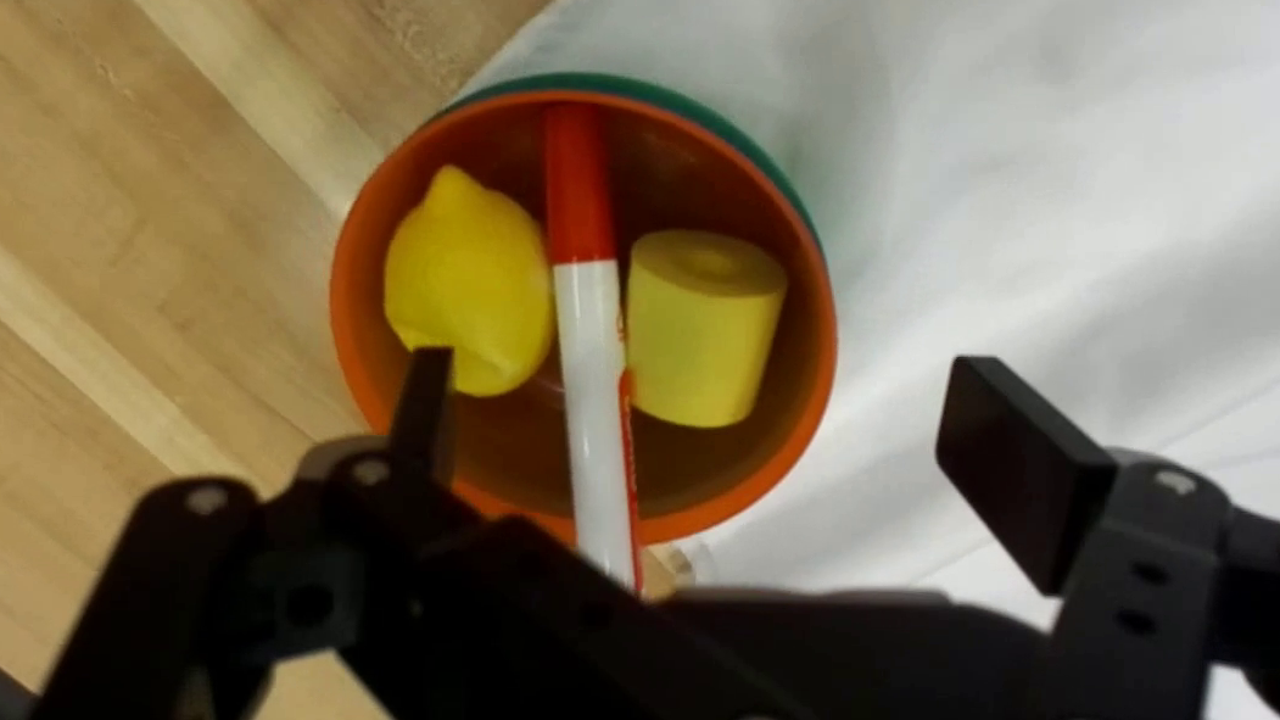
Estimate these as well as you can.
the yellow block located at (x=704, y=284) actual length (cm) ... 4.8
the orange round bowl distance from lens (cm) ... 23.1
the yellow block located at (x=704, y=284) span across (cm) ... 3.4
